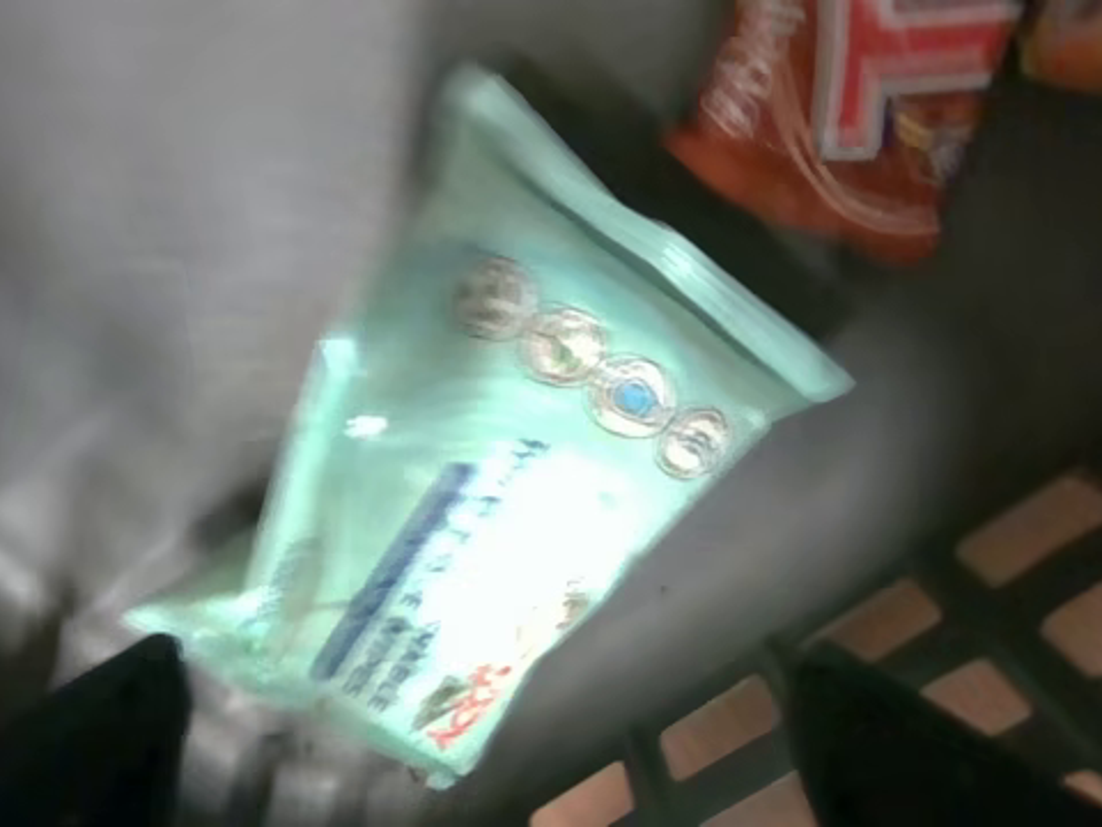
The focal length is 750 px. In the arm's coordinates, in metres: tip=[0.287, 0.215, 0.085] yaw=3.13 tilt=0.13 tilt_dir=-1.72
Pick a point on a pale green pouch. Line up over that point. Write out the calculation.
Pale green pouch: pixel (501, 462)
Spot straight below the gripper: (474, 526)
Offset right in the picture ≈ 0.005 m
Offset up in the picture ≈ 0.012 m
Picture right, in the arm's axes = (cos(yaw), sin(yaw)) = (cos(3.13), sin(3.13)) = (-1.000, 0.012)
Picture up, in the arm's axes = (-sin(yaw), cos(yaw)) = (-0.012, -1.000)
Move = offset right * picture right + offset up * picture up = 0.005 * (-1.000, 0.012) + 0.012 * (-0.012, -1.000) = (-0.005, -0.012) m
New position = tip + move = (0.287, 0.215) + (-0.005, -0.012) = (0.282, 0.203) m
Distance to move = sqrt((-0.005)^2 + (-0.012)^2) = 0.013 m
Lined up before the move (within 0.02 m)? 0.013 < 0.02, so yes
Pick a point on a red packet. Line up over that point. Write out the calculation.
Red packet: pixel (846, 95)
Spot straight below the gripper: (474, 526)
Offset right in the picture ≈ 0.060 m
Offset up in the picture ≈ 0.074 m
Picture right, in the arm's axes = (cos(yaw), sin(yaw)) = (cos(3.13), sin(3.13)) = (-1.000, 0.012)
Picture up, in the arm's axes = (-sin(yaw), cos(yaw)) = (-0.012, -1.000)
Move = offset right * picture right + offset up * picture up = 0.060 * (-1.000, 0.012) + 0.074 * (-0.012, -1.000) = (-0.061, -0.073) m
New position = tip + move = (0.287, 0.215) + (-0.061, -0.073) = (0.226, 0.142) m
Distance to move = sqrt((-0.061)^2 + (-0.073)^2) = 0.095 m
Lined up before the move (within 0.02 m)? 0.095 >= 0.02, so no
